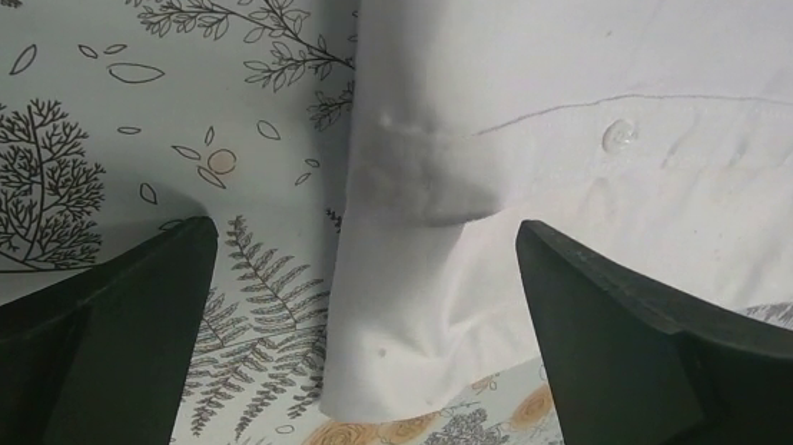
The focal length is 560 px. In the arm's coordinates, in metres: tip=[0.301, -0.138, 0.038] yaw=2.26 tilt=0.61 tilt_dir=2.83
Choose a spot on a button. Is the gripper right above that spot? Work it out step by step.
Button: pixel (620, 133)
Where the gripper would land: (327, 190)
Offset right in the picture ≈ 0.115 m
Offset up in the picture ≈ -0.007 m (measured parallel to the ground, though from here the point appears above the landing spot)
Picture right, in the arm's axes = (cos(yaw), sin(yaw)) = (cos(2.26), sin(2.26)) = (-0.636, 0.772)
Picture up, in the arm's axes = (-sin(yaw), cos(yaw)) = (-0.772, -0.636)
Move = offset right * picture right + offset up * picture up = 0.115 * (-0.636, 0.772) + (-0.007) * (-0.772, -0.636) = (-0.068, 0.093) m
Goal = tip + move = (0.301, -0.138) + (-0.068, 0.093) = (0.233, -0.045) m
Distance to move = sqrt((-0.068)^2 + 0.093^2) = 0.115 m
Lined up (within 0.02 m)? 0.115 >= 0.02, so no
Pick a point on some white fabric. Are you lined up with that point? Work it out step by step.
White fabric: pixel (599, 23)
Where the gripper would land: (327, 190)
Offset right in the picture ≈ 0.091 m
Offset up in the picture ≈ 0.039 m
Picture right, in the arm's axes = (cos(yaw), sin(yaw)) = (cos(2.26), sin(2.26)) = (-0.636, 0.772)
Picture up, in the arm's axes = (-sin(yaw), cos(yaw)) = (-0.772, -0.636)
Move = offset right * picture right + offset up * picture up = 0.091 * (-0.636, 0.772) + 0.039 * (-0.772, -0.636) = (-0.088, 0.045) m
Goal = tip + move = (0.301, -0.138) + (-0.088, 0.045) = (0.213, -0.093) m
Distance to move = sqrt((-0.088)^2 + 0.045^2) = 0.099 m
Lined up (within 0.02 m)? 0.099 >= 0.02, so no
